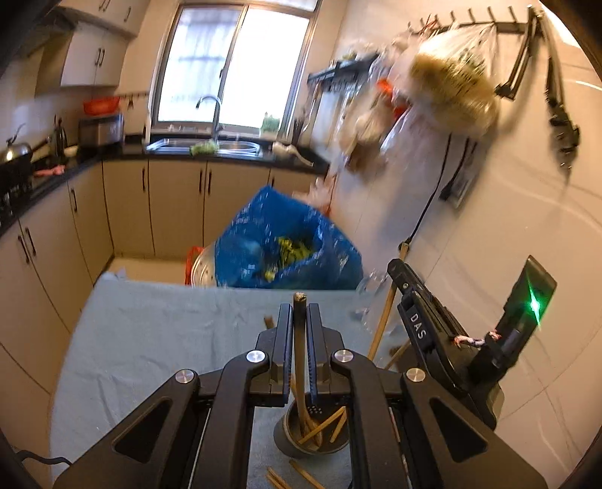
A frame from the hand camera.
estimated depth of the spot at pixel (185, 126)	150.1 centimeters
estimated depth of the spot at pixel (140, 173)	107.5 centimeters
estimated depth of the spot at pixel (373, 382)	6.2 centimeters
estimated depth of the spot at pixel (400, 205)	71.4 centimeters
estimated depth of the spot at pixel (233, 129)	160.4 centimeters
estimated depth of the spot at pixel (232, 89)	143.2 centimeters
